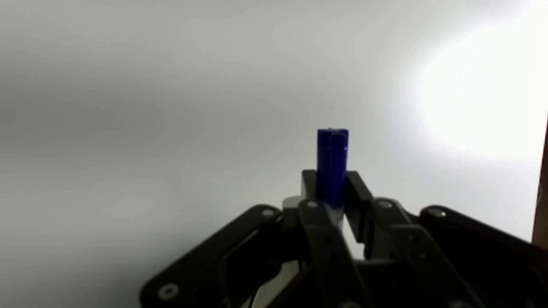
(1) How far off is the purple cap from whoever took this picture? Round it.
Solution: 15 centimetres
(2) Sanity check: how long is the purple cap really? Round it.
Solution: 4 centimetres
